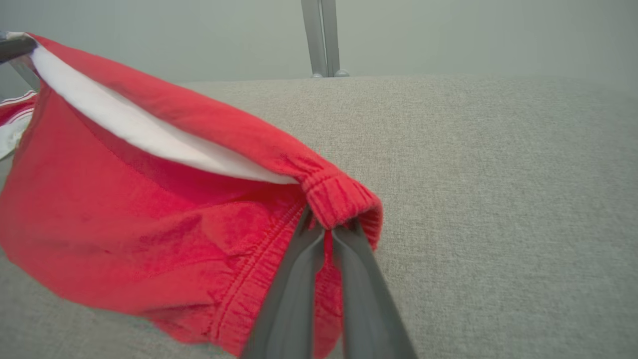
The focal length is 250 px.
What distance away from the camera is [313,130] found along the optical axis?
22.2cm

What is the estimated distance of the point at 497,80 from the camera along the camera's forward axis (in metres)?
0.260

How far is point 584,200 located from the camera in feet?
0.492

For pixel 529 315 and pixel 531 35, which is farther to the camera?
pixel 531 35

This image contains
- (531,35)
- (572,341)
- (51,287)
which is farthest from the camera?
(531,35)

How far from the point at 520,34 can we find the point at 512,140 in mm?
424

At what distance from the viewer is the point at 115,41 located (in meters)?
0.572

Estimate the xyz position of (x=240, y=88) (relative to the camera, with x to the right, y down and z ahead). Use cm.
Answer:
(-9.9, -11.6, 31.3)

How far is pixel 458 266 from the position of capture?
0.429ft

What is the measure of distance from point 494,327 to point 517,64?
1.927 feet

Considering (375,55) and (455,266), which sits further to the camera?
(375,55)

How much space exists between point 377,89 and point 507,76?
5.72 inches

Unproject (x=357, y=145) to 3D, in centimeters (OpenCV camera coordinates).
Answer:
(3.2, -2.7, 20.2)

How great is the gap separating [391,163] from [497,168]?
74 mm

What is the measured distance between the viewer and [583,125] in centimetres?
19.9

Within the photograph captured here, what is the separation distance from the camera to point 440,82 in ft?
0.878

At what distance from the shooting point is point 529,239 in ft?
0.447

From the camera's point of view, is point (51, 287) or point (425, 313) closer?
point (425, 313)

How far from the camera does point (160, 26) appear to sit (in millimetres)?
535

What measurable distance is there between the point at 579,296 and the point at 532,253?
0.088 feet

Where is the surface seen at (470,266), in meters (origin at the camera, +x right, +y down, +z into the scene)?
(0.082, 0.048, 0.130)

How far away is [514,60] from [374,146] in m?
0.505

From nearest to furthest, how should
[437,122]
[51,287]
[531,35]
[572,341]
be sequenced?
[572,341]
[51,287]
[437,122]
[531,35]
